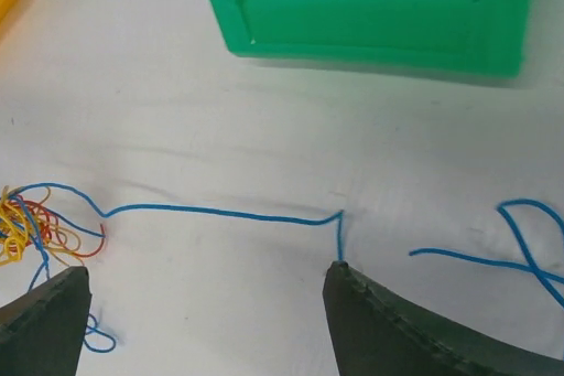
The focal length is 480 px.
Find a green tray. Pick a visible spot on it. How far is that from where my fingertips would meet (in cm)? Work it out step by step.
Where the fingertips would meet: at (207, 272), depth ≈ 14.9 cm
Green tray: at (293, 8), depth ≈ 18.8 cm
Forward = object depth − fingertip depth = 18.8 − 14.9 = 3.9 cm
Right of the fingertips ≈ 3.4 cm
Down from the fingertips ≈ -10.0 cm
Distance = √(forward² + right² + down²) = √(3.9² + 3.4² + (-10.0)²) = 11.3 cm
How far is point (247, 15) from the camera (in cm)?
20.4
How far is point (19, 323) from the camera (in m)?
0.096
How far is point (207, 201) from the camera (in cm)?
27.1
